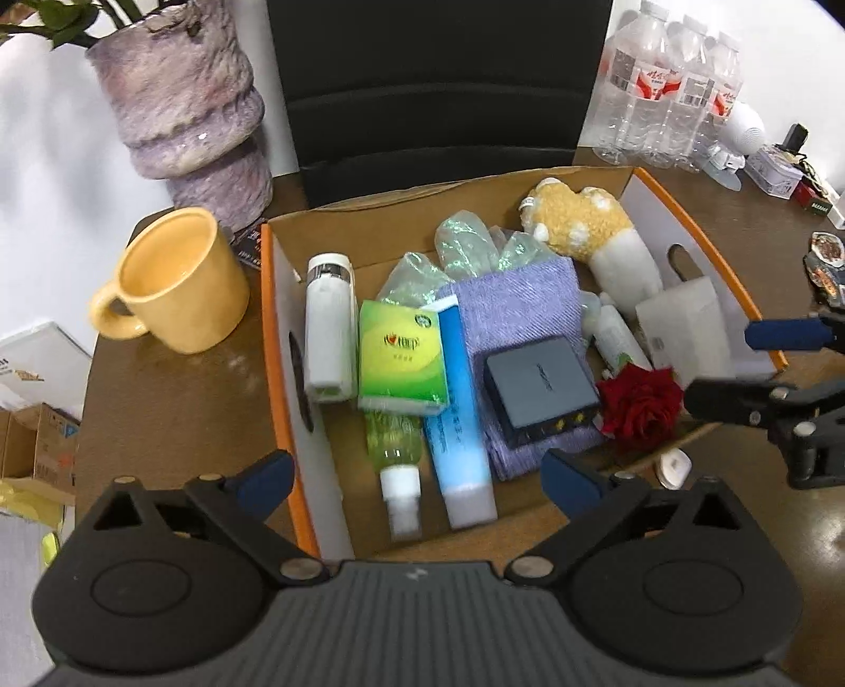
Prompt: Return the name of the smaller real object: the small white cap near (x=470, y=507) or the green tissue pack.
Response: small white cap

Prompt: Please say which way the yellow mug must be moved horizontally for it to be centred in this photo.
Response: right

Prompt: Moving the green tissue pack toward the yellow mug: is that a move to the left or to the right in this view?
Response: left

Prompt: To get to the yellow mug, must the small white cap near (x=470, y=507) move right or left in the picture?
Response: left

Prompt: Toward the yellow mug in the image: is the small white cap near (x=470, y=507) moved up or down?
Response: up

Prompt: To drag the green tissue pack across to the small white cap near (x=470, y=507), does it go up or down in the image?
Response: down

